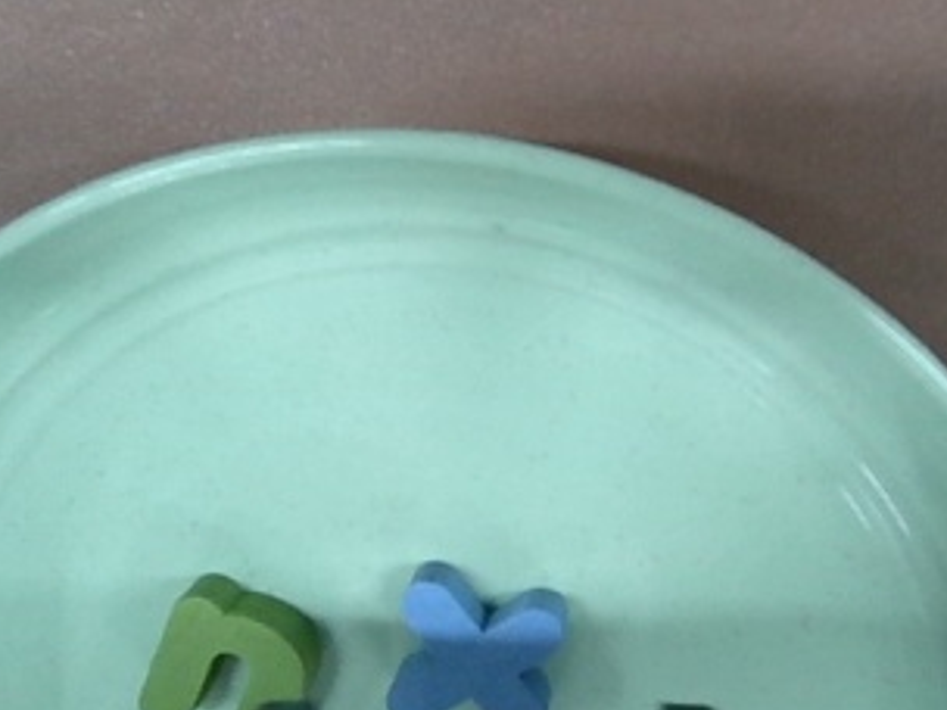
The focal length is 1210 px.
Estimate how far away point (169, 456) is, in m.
0.184
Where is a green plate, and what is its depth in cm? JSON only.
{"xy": [861, 375], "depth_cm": 15.8}
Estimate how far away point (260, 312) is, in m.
0.176
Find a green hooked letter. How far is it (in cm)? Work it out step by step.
Position in the image: (228, 652)
Edge pixels: (159, 638), (304, 696)
Size in pixels = √((304 − 159)² + (696 − 638)²) = 156 px
Physical size ≈ 2.4 cm
Depth = focal length × physical size ÷ size in pixels = 1210 × 2.4 ÷ 156 = 18.6 cm
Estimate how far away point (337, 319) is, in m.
0.176
